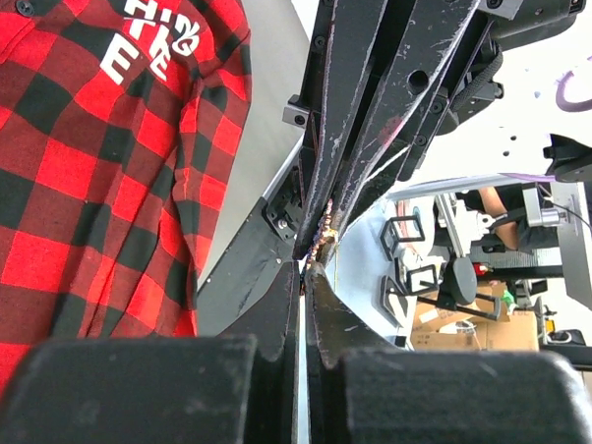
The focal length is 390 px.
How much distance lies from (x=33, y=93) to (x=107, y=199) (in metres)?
0.096

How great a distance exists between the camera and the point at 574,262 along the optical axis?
936mm

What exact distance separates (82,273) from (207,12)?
32.9 centimetres

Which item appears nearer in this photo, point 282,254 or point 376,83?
point 376,83

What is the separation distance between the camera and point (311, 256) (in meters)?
0.144

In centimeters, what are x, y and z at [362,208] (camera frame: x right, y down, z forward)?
(3.2, -0.6, 18.5)

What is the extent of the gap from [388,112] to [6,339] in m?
0.297

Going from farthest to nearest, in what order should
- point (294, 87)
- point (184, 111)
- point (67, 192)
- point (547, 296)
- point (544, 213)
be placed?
point (547, 296) > point (544, 213) > point (294, 87) > point (184, 111) > point (67, 192)

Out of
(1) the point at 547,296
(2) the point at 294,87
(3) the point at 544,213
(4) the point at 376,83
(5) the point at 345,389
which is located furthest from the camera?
(1) the point at 547,296

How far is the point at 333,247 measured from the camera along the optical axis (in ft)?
0.486

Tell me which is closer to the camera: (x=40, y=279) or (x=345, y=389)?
(x=345, y=389)

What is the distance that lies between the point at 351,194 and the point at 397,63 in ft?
0.170

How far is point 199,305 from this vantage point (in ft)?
1.374

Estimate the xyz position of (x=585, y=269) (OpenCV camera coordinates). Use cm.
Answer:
(68.2, 11.2, 88.8)

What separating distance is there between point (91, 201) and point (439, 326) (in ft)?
9.975

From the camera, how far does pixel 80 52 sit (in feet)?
1.017

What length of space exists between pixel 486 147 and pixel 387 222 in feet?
1.531

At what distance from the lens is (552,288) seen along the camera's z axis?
4.186 meters

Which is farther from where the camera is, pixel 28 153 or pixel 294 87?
pixel 294 87

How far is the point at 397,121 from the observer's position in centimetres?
14.6

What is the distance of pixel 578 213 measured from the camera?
875 millimetres

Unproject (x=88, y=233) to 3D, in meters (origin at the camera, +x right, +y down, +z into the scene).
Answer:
(-0.172, 0.009, 0.318)

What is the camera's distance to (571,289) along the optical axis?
97.7cm
